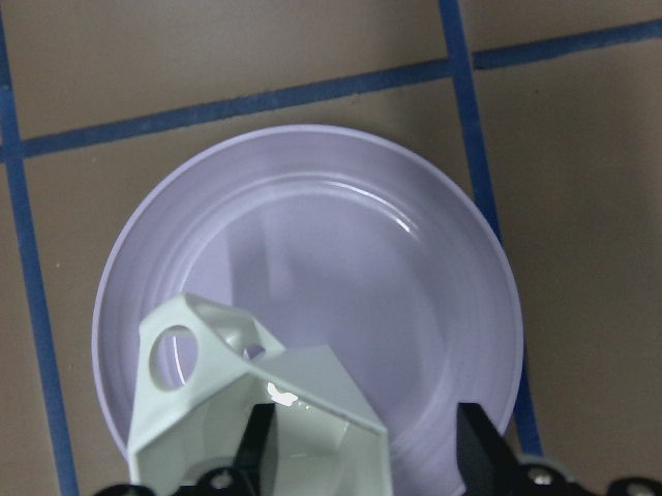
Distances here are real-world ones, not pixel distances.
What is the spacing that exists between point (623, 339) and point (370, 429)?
0.135 m

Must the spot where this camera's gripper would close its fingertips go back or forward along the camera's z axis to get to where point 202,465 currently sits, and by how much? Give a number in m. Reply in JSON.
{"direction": "forward", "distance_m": 0.022}

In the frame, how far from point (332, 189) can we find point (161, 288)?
0.098m

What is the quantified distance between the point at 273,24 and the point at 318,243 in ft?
0.381

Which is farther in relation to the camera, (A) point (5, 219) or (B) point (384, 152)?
(A) point (5, 219)

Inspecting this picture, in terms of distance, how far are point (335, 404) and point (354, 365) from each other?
0.118ft

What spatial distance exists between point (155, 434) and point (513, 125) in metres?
0.211

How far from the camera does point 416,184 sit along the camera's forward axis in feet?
0.734

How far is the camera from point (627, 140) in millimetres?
241

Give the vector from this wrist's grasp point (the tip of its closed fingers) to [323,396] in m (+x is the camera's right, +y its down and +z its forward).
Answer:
(-0.017, 0.004, 0.039)

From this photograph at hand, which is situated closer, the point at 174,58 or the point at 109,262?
the point at 109,262

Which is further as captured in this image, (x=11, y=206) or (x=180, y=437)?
(x=11, y=206)

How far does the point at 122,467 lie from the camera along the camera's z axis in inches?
9.79

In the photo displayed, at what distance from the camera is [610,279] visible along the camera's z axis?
0.241 m

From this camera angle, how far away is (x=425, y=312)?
236 mm

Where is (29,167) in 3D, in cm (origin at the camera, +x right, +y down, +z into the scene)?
(-16.2, -4.2, 25.2)

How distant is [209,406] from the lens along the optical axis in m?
0.162

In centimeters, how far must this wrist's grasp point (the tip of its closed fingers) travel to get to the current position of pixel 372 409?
8.0

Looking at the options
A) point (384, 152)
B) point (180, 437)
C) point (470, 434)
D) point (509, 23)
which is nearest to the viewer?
point (470, 434)

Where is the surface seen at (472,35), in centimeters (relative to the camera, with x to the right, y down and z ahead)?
(7.0, -10.8, 24.3)

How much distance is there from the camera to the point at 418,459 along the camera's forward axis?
0.234 metres

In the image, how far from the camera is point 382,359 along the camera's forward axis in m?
0.238

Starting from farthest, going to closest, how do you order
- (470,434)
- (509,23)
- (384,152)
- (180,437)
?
(509,23)
(384,152)
(180,437)
(470,434)

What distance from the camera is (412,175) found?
22.2 cm

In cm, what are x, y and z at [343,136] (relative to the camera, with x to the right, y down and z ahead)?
(0.4, -5.1, 22.0)

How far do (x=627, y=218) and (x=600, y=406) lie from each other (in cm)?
9.6

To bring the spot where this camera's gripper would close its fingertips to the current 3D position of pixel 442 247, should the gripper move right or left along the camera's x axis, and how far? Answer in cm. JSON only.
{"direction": "right", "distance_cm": 4.0}
